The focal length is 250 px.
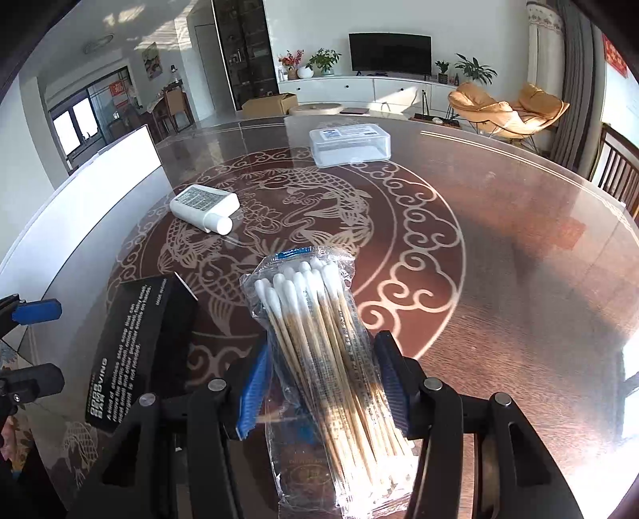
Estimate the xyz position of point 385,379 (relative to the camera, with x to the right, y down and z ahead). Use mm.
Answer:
(25, 42, 90)

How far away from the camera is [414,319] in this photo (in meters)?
0.135

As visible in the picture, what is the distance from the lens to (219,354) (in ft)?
0.438

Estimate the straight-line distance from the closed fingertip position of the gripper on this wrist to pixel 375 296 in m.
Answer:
0.043

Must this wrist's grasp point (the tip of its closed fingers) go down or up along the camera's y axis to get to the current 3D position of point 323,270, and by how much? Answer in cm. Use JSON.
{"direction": "up", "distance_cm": 3.9}

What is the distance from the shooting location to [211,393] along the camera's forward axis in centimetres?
7.0

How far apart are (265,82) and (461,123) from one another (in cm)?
245.5

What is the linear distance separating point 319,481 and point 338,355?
0.064 m

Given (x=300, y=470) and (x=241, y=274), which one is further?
(x=241, y=274)

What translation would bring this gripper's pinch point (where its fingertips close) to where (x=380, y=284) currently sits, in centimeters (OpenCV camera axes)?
(3.5, -3.0, 2.5)

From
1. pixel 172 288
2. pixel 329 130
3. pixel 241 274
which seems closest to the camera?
pixel 172 288

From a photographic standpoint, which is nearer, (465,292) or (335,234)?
(465,292)

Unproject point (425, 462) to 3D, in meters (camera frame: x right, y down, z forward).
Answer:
(0.025, 0.046, 0.043)

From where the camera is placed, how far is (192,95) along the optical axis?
10.007 ft

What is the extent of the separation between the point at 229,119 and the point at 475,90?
3.075 m

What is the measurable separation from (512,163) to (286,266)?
37.4cm

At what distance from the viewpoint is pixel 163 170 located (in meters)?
0.375

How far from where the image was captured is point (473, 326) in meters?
0.127

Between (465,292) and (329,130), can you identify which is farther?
(329,130)

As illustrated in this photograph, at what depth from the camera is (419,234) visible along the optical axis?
180mm

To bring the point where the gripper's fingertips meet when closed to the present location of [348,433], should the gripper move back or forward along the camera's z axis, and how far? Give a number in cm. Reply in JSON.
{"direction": "back", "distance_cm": 4.2}

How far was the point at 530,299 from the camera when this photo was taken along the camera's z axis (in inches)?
5.09

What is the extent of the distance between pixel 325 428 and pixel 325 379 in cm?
2.3

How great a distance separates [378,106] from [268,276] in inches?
111.50

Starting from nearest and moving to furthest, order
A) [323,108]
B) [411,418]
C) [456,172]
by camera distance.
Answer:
[411,418] → [456,172] → [323,108]

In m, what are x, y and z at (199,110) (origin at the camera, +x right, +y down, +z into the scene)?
(-2.268, -3.000, 3.330)

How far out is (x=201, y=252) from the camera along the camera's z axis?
0.638 ft
